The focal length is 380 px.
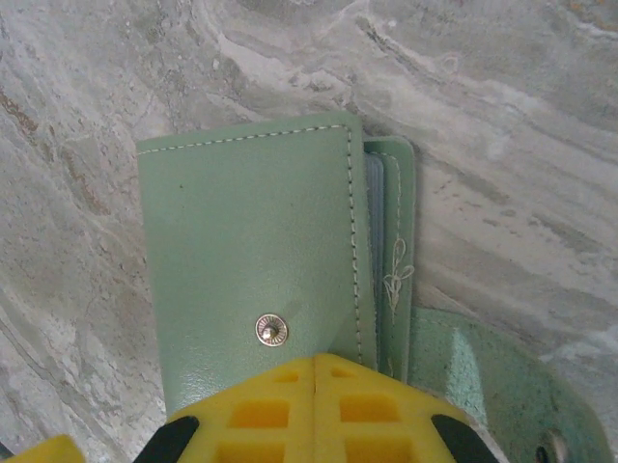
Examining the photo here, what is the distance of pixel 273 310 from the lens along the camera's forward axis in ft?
0.312

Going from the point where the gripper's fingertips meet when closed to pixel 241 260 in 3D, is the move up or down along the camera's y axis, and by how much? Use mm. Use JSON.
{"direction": "up", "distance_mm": 28}

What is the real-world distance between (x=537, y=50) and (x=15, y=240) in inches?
8.60

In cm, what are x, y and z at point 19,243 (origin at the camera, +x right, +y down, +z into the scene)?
(-13.9, 0.6, 17.8)

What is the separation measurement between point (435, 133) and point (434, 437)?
6.3 centimetres

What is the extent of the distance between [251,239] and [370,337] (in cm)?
3.7

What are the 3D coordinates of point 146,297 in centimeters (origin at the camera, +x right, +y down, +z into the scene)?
(-6.2, 2.5, 14.2)

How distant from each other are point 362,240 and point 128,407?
135 millimetres

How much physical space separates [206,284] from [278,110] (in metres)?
0.052

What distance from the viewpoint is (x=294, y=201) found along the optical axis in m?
0.089

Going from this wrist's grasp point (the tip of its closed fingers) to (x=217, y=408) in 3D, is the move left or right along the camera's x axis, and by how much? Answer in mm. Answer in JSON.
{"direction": "left", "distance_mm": 18}

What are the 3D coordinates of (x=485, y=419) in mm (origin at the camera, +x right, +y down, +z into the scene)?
(42, 45, 89)

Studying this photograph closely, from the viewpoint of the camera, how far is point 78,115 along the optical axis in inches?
5.70

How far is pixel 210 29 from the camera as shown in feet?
0.365

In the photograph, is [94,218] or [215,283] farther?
[94,218]

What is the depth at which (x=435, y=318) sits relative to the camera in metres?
0.092

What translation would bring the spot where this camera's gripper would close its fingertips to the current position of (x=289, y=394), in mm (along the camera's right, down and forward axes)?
(-5, -4, -22)

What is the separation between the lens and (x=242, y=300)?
98mm

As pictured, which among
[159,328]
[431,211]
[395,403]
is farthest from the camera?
[159,328]

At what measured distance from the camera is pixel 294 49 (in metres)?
0.100

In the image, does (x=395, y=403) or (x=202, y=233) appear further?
(x=202, y=233)

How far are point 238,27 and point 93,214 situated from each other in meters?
0.094

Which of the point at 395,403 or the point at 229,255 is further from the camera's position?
the point at 229,255

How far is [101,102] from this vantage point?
13.8 cm

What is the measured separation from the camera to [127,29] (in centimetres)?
12.6

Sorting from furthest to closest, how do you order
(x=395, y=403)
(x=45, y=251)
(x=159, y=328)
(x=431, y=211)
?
(x=45, y=251) > (x=159, y=328) > (x=431, y=211) > (x=395, y=403)

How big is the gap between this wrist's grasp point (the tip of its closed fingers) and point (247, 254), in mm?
34
